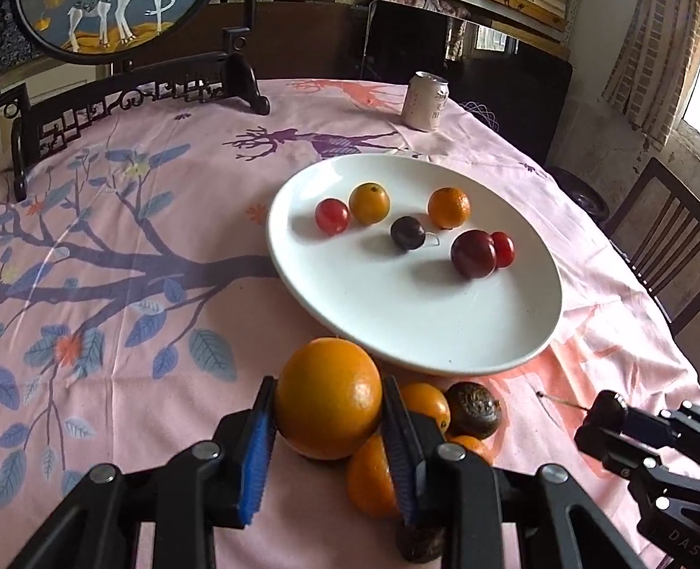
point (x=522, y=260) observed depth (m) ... 0.304
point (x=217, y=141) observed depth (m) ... 0.386
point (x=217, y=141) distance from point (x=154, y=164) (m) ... 0.087
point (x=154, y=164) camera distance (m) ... 0.333
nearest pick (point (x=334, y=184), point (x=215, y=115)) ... point (x=334, y=184)
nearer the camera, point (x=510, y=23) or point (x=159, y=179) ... point (x=159, y=179)
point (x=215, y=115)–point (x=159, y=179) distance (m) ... 0.187
